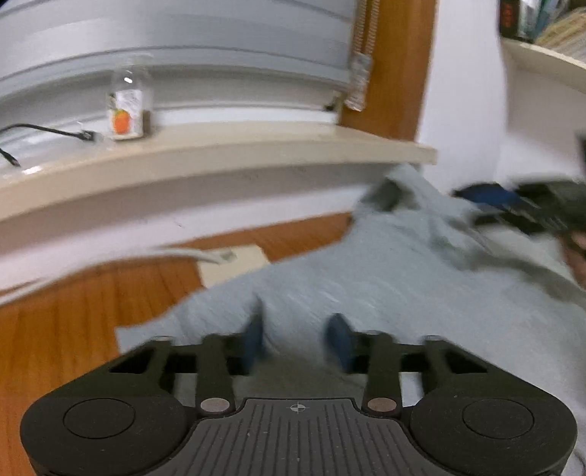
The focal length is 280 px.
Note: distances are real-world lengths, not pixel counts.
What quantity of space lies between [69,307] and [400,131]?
456 mm

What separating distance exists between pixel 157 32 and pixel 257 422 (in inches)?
13.20

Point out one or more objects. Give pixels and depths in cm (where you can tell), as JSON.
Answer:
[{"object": "wooden table", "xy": [64, 316], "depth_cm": 17.1}, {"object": "shelf", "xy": [551, 57]}, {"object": "beige card", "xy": [235, 262], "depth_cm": 26.8}, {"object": "light grey garment", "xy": [387, 289]}, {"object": "small orange-labelled bottle", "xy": [127, 110], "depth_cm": 20.5}, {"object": "beige window sill", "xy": [216, 156]}]

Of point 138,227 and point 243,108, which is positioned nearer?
point 138,227

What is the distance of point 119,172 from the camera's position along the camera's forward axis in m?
0.184

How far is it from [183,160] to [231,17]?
0.199 metres

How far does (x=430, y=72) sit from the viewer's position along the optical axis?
14.98 inches

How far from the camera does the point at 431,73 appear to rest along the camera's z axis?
0.383 meters

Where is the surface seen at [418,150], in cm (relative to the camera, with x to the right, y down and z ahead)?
(18.8, -13.3, 38.4)

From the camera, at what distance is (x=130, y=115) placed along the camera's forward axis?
0.208 m

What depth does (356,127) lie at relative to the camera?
1.370ft

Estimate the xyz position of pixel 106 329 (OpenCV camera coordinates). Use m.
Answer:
(-0.141, 0.067, 0.172)

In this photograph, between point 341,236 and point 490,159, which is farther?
point 490,159

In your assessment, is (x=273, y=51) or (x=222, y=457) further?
(x=273, y=51)

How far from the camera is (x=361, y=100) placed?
0.376m

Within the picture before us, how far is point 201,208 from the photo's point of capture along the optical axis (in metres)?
0.286

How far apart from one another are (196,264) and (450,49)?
548 millimetres

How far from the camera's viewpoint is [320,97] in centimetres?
40.3
